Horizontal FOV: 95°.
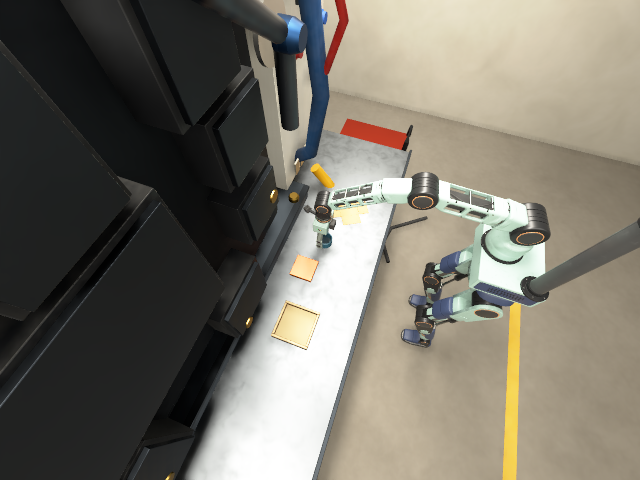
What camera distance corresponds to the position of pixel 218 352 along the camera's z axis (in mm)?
1038

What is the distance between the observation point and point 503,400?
5.782ft

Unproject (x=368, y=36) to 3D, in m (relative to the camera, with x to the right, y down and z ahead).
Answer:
(0.434, -1.820, 2.624)

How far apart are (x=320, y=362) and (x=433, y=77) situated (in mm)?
2751

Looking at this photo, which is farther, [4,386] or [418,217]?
[418,217]

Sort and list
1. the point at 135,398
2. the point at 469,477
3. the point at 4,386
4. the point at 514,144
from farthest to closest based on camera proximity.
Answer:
the point at 514,144 > the point at 469,477 > the point at 135,398 > the point at 4,386

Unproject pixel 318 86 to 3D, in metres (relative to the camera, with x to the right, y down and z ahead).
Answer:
(-0.005, -0.491, 0.939)

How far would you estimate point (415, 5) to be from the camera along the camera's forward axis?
7.623 ft

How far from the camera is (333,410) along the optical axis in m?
1.018

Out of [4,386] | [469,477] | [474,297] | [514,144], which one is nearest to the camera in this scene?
[4,386]

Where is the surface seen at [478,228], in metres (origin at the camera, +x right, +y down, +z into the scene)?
(0.627, -0.045, 1.161)

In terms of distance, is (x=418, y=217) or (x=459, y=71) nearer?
(x=418, y=217)

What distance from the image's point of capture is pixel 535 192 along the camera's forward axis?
8.381 ft

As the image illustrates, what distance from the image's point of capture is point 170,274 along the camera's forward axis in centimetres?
50.0

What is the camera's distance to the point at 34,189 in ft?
0.872

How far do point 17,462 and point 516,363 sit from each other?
227.0 cm

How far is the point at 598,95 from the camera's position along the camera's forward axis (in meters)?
2.395

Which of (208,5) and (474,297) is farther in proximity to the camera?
(474,297)

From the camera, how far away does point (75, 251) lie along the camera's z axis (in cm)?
32.2

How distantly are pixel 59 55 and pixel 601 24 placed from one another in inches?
122.88

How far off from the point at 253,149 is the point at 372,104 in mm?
2828

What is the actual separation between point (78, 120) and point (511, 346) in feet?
7.703

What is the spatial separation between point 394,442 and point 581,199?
251.8 centimetres
